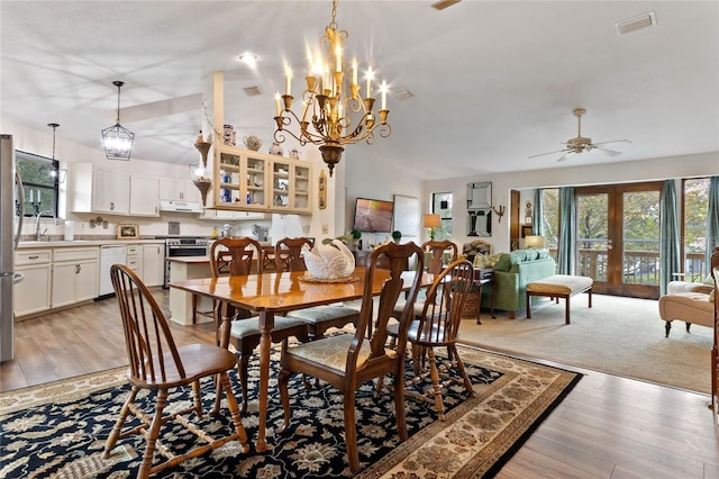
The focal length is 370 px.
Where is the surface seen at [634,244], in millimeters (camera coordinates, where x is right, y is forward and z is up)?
(5150, 6938, -95)

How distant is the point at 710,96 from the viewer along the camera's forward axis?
4.14 m

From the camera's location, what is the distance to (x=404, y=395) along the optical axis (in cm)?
224

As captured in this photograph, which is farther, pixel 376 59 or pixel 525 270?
pixel 525 270

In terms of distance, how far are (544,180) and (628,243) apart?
6.31 ft

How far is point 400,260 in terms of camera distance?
1744 mm

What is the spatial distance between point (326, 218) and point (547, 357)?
3248 millimetres

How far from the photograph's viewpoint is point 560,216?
779cm

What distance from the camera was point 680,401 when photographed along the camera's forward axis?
246 centimetres

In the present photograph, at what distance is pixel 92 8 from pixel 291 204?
117 inches

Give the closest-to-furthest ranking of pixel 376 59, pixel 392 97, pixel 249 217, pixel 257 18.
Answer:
pixel 257 18, pixel 376 59, pixel 392 97, pixel 249 217

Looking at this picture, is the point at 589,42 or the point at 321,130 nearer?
the point at 321,130

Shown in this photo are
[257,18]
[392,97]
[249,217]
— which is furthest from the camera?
[249,217]

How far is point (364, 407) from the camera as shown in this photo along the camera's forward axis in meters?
2.33

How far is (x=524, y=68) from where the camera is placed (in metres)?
3.91

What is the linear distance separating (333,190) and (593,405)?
12.7 ft

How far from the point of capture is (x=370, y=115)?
105 inches

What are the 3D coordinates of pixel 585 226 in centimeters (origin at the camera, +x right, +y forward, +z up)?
(460, 752, 26)

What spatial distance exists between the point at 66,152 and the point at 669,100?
27.0 feet

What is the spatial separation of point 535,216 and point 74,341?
26.6 feet

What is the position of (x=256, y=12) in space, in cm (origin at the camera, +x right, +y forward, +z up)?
(-84, 302, 185)

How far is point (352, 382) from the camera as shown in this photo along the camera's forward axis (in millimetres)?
1731
